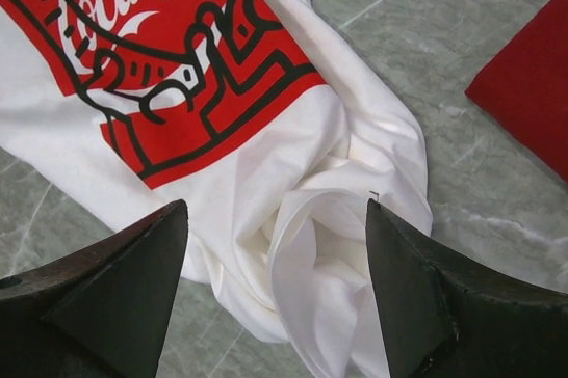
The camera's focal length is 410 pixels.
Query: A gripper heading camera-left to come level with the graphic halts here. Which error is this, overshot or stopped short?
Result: stopped short
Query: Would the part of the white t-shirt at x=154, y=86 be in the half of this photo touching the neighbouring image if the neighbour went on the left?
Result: yes
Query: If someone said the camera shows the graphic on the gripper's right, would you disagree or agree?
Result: disagree
